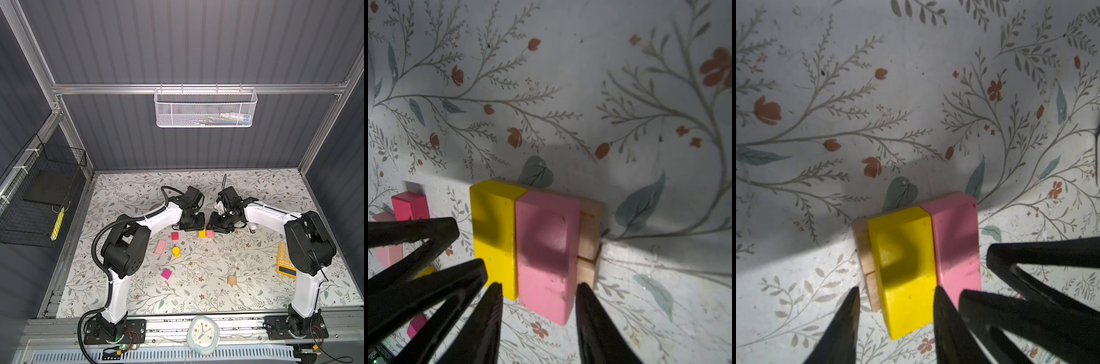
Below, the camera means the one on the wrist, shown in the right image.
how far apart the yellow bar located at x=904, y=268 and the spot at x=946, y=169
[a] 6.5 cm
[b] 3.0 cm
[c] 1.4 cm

a

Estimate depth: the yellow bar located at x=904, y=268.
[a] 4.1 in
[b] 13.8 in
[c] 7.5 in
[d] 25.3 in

a

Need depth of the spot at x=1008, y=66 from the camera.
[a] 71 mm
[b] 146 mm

b

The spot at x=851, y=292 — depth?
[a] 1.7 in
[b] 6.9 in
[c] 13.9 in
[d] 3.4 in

d

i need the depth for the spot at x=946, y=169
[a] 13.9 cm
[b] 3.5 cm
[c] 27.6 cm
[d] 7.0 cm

a

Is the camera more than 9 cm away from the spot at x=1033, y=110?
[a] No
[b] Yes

b

